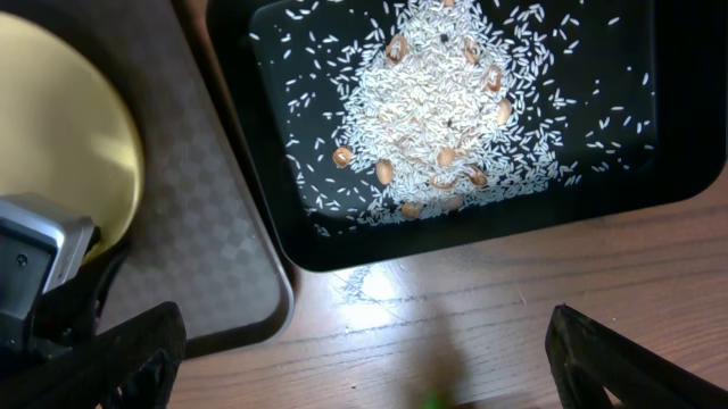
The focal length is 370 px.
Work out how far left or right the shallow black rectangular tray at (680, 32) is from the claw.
It's 18.5 centimetres right.

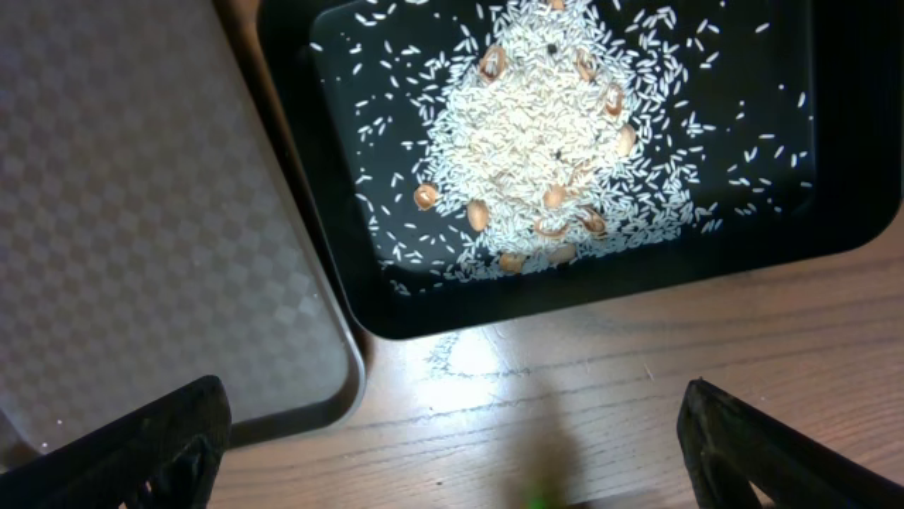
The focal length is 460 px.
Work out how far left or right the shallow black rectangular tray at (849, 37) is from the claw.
It's 18.5 centimetres right.

